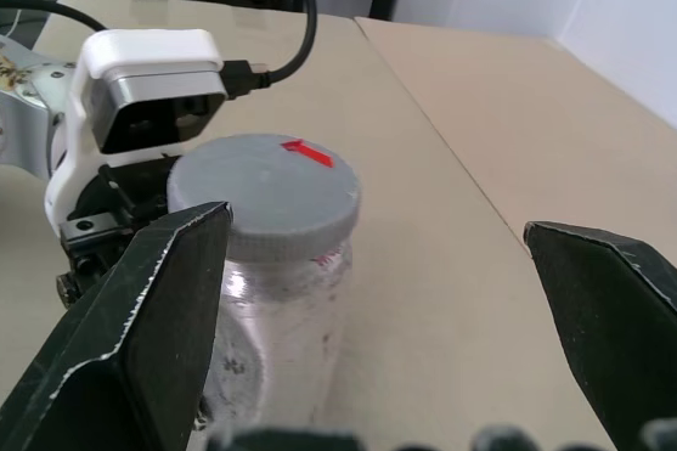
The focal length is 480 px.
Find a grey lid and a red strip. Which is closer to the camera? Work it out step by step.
Grey lid: at (294, 204), depth ≈ 12.4 cm
Red strip: at (294, 145), depth ≈ 14.9 cm
Comparison: 12.4 < 14.9
Closer to the camera: grey lid
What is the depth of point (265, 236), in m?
0.114
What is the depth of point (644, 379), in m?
0.067
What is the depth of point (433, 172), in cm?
43.3
